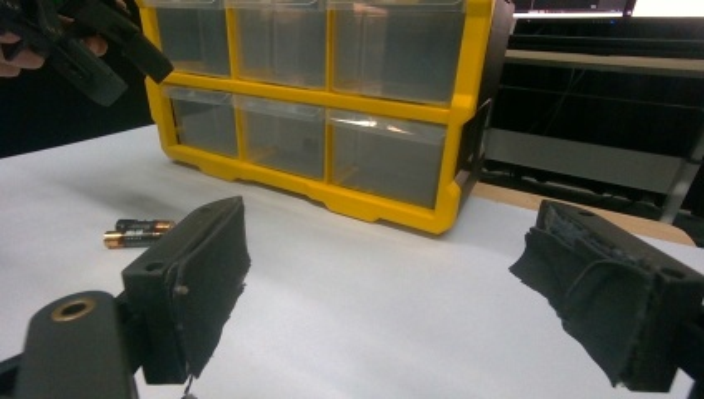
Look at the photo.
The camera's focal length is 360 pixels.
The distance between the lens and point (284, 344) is 22.4 centimeters.
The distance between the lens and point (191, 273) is 7.1 centimeters.
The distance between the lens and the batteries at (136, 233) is 30.8 centimeters.
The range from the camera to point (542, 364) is 21.5 centimeters.
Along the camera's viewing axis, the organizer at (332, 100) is 33.8 centimeters out.
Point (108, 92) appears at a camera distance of 24.4 centimeters.
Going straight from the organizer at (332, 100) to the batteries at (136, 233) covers 20.9 centimeters.
